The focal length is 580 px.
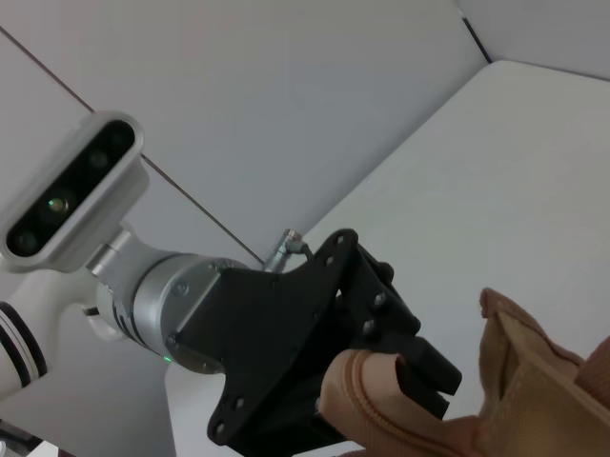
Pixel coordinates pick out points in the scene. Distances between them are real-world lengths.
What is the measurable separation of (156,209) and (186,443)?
0.913ft

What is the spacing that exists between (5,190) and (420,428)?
62.5 centimetres

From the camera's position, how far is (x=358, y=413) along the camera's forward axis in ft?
0.55

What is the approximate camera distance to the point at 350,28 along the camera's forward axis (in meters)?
0.72

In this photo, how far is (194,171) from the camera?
71.7 centimetres

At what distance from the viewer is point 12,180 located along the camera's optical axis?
0.66 m

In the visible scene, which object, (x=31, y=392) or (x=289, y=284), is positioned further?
(x=31, y=392)

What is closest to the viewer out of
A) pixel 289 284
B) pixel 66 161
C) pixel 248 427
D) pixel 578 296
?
pixel 248 427

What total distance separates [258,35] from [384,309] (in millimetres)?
550

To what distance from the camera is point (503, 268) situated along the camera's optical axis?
514 millimetres

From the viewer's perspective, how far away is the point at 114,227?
30.4 centimetres

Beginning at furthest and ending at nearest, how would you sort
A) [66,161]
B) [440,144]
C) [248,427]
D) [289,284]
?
[440,144]
[66,161]
[289,284]
[248,427]

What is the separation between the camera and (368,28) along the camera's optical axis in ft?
2.37

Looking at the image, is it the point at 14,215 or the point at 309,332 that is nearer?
the point at 309,332

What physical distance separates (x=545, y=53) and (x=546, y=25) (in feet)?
0.17

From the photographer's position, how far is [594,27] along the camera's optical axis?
0.54 meters

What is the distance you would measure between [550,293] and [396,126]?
0.37 m

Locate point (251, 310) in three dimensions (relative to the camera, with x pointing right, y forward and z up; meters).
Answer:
(-0.027, 0.254, -0.036)

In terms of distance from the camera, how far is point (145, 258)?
31.7 centimetres

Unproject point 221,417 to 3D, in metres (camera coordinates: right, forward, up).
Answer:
(-0.034, 0.219, -0.071)

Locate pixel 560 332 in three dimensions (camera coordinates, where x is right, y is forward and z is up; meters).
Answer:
(0.188, 0.438, -0.078)

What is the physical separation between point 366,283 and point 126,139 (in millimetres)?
152

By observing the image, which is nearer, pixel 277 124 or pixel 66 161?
pixel 66 161
